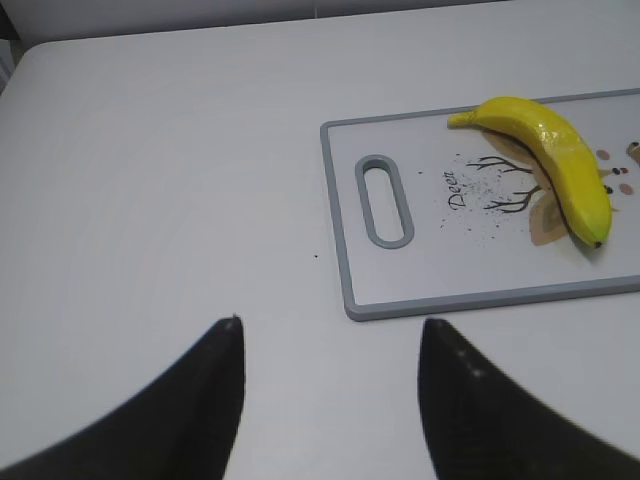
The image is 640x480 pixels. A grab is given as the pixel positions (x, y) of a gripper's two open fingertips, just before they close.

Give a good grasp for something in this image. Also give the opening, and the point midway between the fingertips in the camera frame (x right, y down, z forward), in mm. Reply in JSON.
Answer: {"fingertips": [[531, 197], [602, 170]], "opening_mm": 77, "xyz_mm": [217, -37, 439]}

